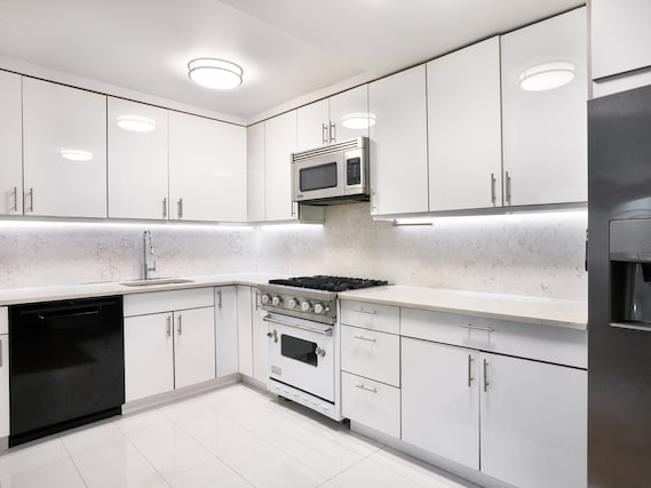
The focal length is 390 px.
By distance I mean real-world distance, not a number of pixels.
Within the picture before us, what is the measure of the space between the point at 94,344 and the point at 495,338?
2.58 metres

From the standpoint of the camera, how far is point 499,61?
2047mm

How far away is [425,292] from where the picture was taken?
2526 mm

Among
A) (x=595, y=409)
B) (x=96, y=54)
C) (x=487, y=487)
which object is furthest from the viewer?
(x=96, y=54)

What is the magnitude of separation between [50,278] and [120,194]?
2.71 feet

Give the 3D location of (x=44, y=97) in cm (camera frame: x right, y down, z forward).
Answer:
(-196, -102, 278)

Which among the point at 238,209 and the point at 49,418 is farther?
the point at 238,209

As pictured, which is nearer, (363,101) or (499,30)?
(499,30)

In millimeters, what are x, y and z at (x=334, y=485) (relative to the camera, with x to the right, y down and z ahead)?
(49, 1243, 1987)

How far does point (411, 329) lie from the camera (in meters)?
2.13

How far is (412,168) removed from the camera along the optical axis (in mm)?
2463

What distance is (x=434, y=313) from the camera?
79.9 inches

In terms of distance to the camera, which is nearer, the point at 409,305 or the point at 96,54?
the point at 409,305

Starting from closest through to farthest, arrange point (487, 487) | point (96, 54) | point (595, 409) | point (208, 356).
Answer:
point (595, 409) → point (487, 487) → point (96, 54) → point (208, 356)

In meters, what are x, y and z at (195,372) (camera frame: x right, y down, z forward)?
(-1.06, 1.04, 3.19)

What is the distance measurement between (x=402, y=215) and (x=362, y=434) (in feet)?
4.77

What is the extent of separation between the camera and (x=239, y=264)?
13.7ft

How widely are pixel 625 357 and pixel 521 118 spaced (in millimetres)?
1241

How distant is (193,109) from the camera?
3.53 m

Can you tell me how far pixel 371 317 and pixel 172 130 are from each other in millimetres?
2392

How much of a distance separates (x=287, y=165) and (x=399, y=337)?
189cm

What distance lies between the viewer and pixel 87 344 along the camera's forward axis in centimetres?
271

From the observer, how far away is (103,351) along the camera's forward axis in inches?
109
